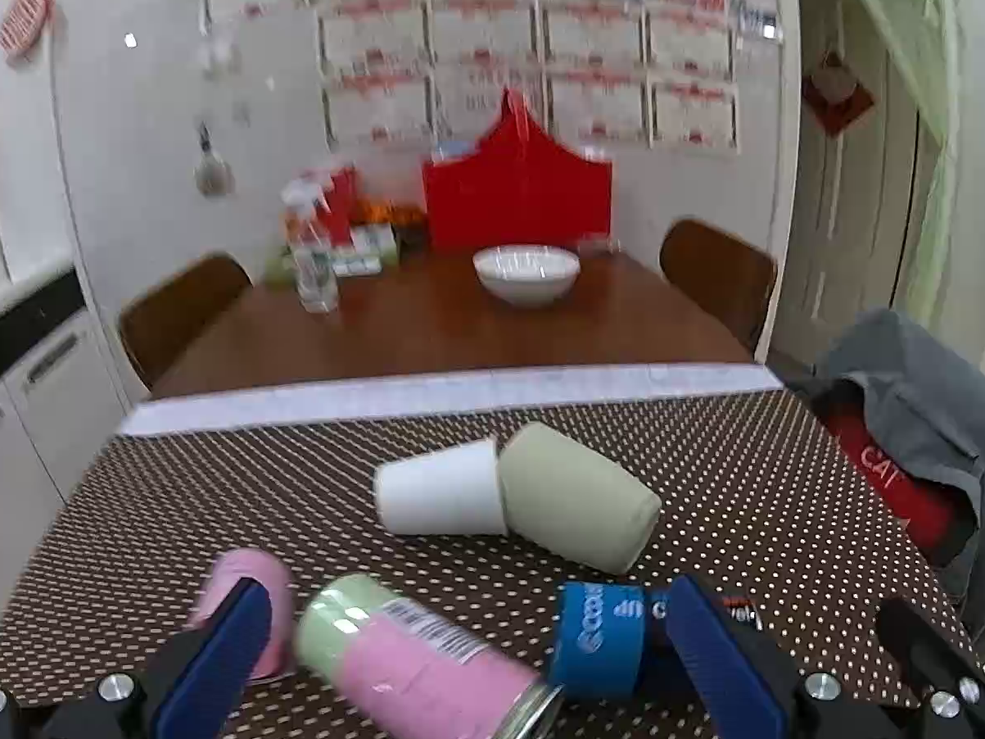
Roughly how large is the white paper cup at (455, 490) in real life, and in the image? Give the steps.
True size ≈ 8.9 cm
Edges: (376, 500), (499, 485)
Size in pixels = √((499 − 376)² + (500 − 485)²) = 124 px
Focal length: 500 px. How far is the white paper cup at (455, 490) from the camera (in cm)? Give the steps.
Depth = focal length × true size ÷ size in pixels = 500 × 8.9 ÷ 124 = 35.9 cm
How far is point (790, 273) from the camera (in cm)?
201.4
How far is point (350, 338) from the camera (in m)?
0.701
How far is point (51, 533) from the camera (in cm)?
38.1
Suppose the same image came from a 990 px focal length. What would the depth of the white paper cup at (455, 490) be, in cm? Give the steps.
Depth = focal length × true size ÷ size in pixels = 990 × 8.9 ÷ 124 = 71.1 cm
